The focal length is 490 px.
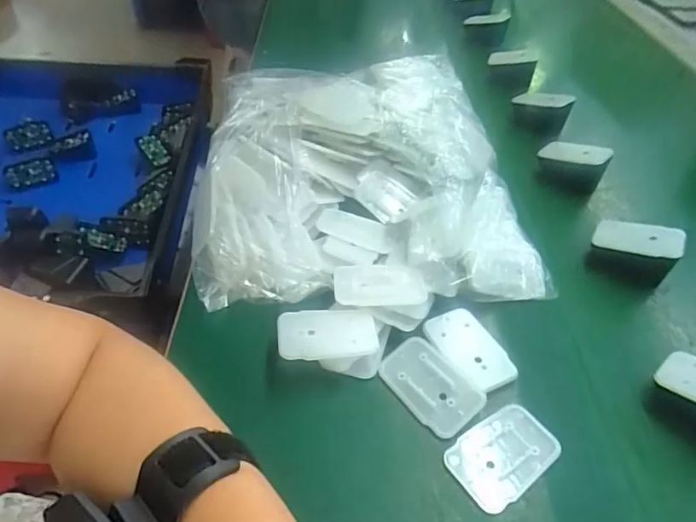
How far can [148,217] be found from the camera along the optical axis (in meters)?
0.675

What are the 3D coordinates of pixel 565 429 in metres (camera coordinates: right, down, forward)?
(0.144, 0.111, 0.326)

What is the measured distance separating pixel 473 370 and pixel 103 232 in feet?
1.662

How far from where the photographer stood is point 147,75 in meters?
0.893

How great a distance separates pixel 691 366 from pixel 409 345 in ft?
0.622

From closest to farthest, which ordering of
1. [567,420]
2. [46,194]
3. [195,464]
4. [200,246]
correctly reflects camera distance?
1. [195,464]
2. [567,420]
3. [200,246]
4. [46,194]

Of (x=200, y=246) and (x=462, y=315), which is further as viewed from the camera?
(x=200, y=246)

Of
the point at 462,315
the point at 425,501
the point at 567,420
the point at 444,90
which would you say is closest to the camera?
the point at 425,501

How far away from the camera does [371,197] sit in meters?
0.463

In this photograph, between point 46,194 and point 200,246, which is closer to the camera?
point 200,246

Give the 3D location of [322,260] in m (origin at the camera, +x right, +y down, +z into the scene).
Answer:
(-0.020, 0.000, 0.391)

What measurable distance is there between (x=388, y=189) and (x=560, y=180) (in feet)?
0.636

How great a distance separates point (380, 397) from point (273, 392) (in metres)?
0.072

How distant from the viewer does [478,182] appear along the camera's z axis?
0.444 m

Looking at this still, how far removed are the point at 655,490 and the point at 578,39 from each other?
1106mm

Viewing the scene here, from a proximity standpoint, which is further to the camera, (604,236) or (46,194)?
(46,194)

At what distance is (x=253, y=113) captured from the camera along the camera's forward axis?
1.615 feet

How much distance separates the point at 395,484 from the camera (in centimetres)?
29.5

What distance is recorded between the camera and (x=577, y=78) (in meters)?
1.176

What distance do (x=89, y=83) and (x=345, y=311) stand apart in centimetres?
76.7

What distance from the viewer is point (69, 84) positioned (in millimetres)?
859

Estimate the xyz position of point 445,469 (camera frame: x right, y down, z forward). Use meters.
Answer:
(0.060, 0.127, 0.301)

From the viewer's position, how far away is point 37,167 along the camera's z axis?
0.713 meters
